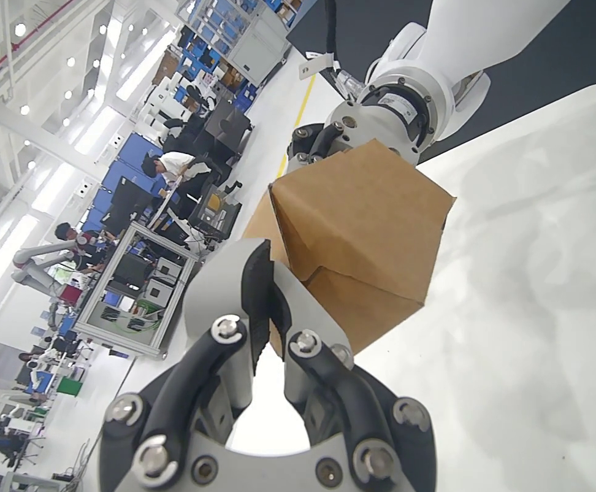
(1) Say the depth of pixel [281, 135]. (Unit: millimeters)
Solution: 3312
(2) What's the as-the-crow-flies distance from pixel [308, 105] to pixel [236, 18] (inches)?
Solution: 122.4
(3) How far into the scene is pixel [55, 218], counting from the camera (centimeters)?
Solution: 663.4
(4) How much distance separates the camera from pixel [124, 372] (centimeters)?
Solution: 346.6
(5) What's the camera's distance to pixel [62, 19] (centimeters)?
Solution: 564.7
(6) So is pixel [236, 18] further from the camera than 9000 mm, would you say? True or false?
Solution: false
